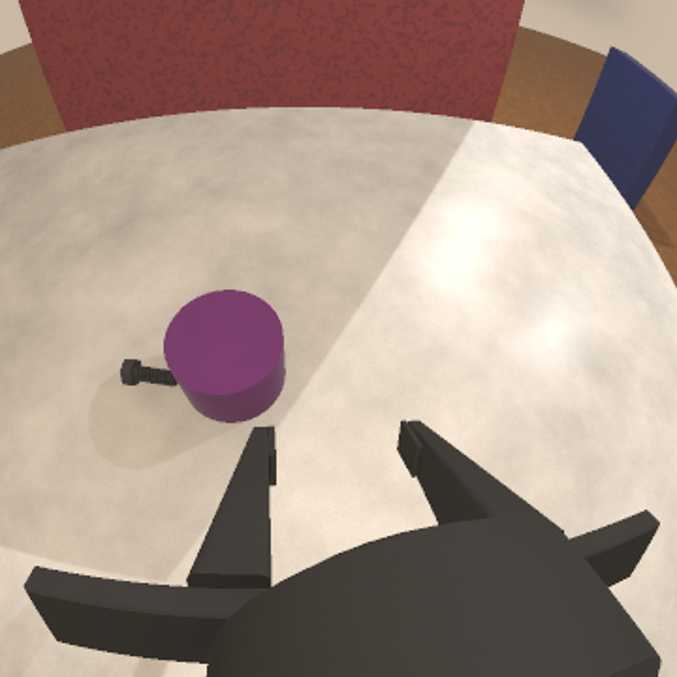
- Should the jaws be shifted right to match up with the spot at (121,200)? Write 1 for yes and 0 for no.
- 0
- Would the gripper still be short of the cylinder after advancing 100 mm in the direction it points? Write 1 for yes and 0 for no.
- 0
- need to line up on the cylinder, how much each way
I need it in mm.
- The offset is 37 mm to the left and 7 mm up.
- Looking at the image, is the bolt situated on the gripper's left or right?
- Left, judging by the image.
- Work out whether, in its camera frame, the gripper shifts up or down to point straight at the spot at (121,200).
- Head up to aim at the spot at (121,200).
